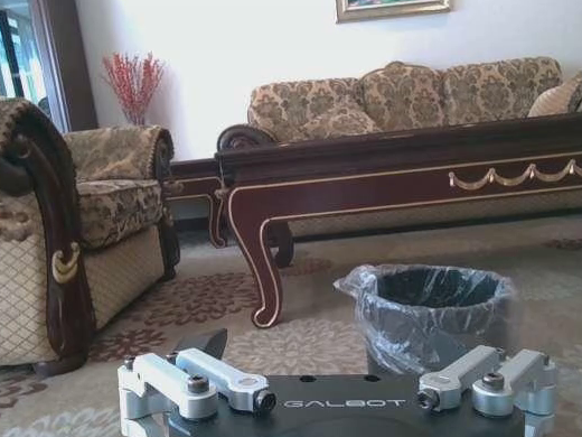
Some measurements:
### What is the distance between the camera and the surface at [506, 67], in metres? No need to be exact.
The camera is 2.84 m from the surface at [506, 67].

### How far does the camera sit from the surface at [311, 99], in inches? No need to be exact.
114 in.

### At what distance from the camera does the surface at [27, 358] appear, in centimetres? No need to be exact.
106 cm, roughly.

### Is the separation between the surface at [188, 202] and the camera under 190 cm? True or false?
false

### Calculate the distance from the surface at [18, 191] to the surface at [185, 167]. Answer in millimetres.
Estimated: 1471 mm.

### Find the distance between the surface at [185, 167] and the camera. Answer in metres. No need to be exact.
Roughly 2.46 m.

